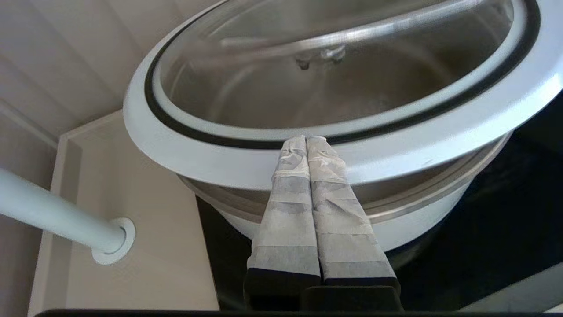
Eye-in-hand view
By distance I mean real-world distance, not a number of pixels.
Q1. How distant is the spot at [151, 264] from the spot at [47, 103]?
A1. 31.2 cm

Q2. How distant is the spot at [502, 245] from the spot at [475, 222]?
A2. 2.8 cm

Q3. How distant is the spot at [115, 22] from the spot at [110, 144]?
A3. 18.2 cm

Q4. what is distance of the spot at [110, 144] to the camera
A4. 45.8 cm

